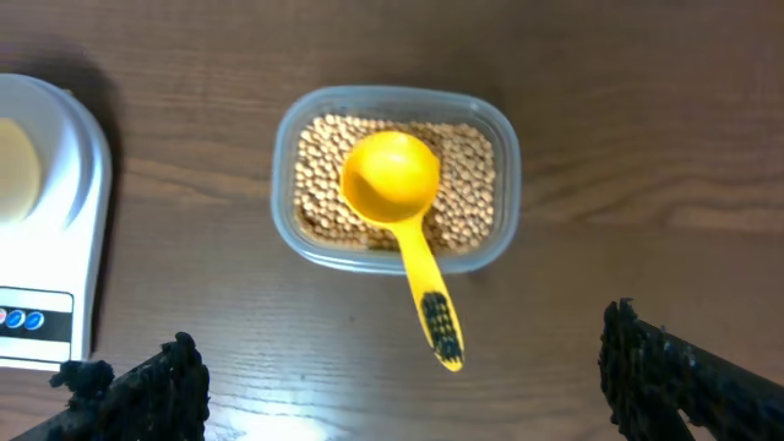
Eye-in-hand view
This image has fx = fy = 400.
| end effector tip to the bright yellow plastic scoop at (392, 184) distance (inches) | 7 |
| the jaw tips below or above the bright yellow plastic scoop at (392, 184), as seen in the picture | below |
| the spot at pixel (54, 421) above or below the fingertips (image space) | below |
